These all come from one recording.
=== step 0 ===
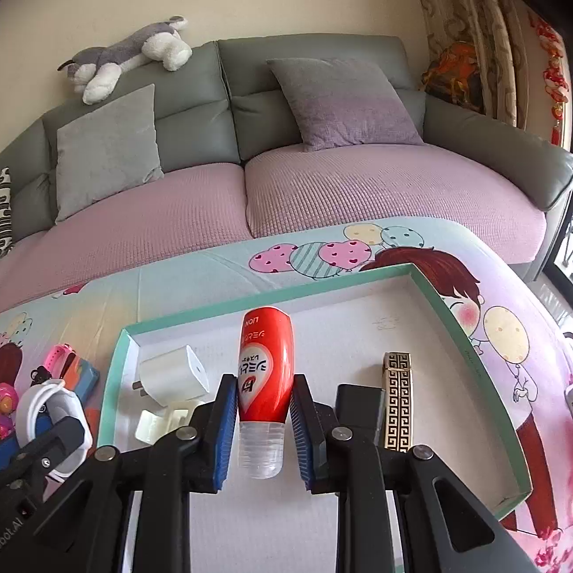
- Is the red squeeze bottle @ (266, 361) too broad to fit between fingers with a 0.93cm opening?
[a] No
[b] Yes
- b
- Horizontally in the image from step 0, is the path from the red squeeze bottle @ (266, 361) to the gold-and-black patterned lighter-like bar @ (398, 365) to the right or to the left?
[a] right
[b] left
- a
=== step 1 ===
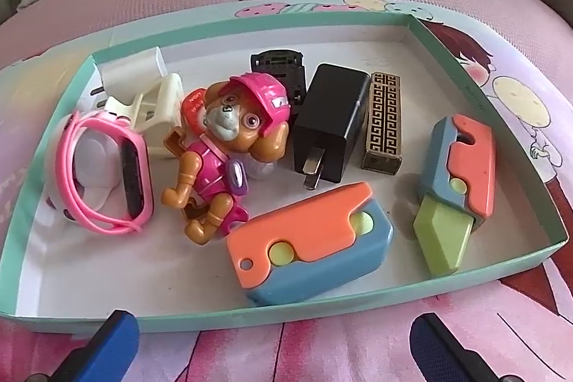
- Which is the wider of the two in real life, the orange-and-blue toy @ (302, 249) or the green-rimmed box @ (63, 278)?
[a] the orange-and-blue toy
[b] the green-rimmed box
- b
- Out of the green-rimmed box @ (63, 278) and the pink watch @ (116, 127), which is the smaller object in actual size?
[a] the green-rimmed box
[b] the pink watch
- b
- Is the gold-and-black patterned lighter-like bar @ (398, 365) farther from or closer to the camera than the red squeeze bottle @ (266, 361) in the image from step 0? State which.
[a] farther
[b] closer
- a
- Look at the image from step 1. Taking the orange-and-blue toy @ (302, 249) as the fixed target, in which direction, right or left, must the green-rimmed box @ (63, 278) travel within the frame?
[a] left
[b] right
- b
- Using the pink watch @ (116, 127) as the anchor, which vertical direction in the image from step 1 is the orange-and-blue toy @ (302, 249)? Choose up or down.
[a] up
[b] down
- b
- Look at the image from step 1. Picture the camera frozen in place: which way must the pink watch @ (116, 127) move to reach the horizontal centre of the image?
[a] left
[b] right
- b
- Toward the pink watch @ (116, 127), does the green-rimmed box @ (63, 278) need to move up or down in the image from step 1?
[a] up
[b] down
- a
